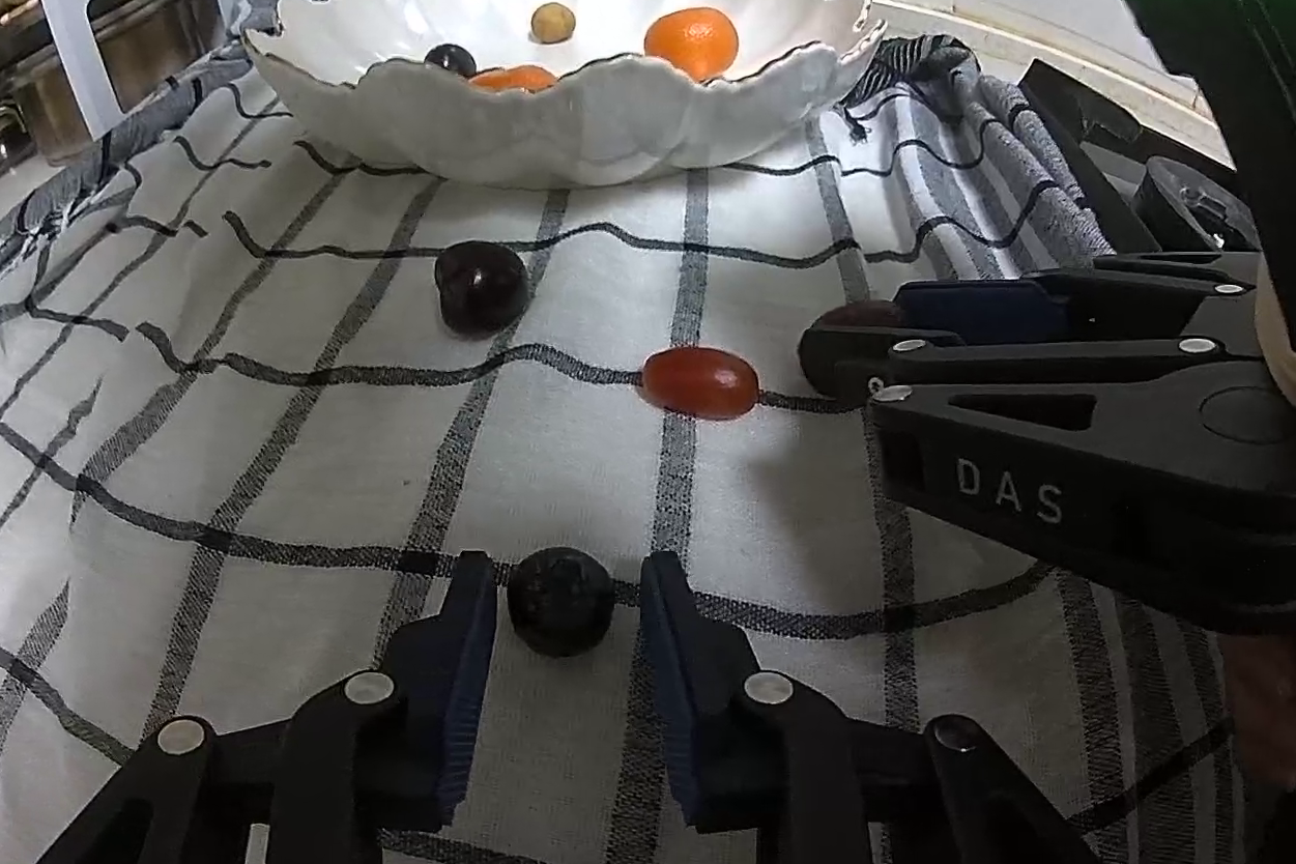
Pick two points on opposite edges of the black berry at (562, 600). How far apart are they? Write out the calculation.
Real size ≈ 2.2 cm
Endpoints: (562, 547), (562, 657)
Size in the image = 657 - 547 = 110 px
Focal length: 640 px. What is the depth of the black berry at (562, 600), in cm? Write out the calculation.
Distance from the camera = focal length × real size / size in the image = 640 × 2.2 / 110 = 12.8 cm
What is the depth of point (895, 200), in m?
0.22
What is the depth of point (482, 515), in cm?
14.7
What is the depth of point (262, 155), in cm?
28.2
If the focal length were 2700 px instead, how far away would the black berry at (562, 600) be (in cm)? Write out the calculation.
Distance from the camera = focal length × real size / size in the image = 2700 × 2.2 / 110 = 54.0 cm
